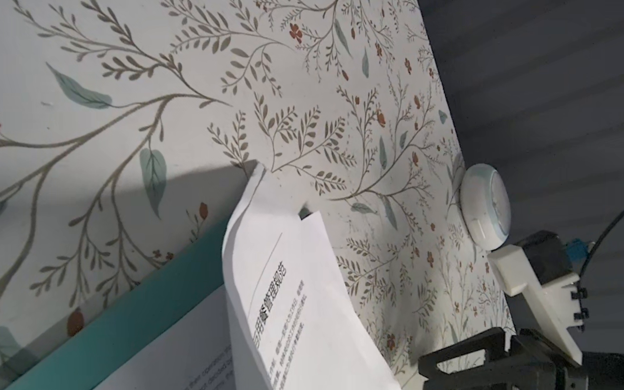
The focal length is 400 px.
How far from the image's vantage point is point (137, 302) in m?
0.17

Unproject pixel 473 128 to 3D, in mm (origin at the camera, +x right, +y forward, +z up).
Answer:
(248, 656, 91)

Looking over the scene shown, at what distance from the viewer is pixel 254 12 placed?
0.956ft

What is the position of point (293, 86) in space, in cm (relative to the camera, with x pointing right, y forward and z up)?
(-1.5, 30.8, 7.2)

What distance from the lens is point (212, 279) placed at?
0.671ft

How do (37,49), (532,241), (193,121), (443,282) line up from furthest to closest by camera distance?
(443,282)
(532,241)
(193,121)
(37,49)

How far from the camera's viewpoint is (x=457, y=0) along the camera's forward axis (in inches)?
24.36

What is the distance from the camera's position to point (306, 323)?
24.7 centimetres

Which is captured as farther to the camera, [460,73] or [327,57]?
[460,73]

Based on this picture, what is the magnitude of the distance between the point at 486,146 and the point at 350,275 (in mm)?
436

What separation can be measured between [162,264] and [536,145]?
596 mm

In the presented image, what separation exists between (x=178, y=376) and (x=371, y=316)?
0.19m

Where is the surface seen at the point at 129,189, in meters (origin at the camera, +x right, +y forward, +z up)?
(-0.087, 0.184, 0.002)

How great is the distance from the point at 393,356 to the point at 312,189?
6.17 inches

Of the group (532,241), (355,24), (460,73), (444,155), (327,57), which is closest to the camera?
(532,241)

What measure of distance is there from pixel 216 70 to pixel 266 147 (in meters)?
0.05

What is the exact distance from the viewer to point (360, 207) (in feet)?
1.14

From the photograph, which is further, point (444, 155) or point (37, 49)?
point (444, 155)

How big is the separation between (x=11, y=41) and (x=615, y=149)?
0.67 metres

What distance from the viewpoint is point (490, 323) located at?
555 mm

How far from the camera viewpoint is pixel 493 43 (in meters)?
0.61

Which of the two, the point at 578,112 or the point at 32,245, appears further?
the point at 578,112

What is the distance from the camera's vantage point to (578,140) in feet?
1.94
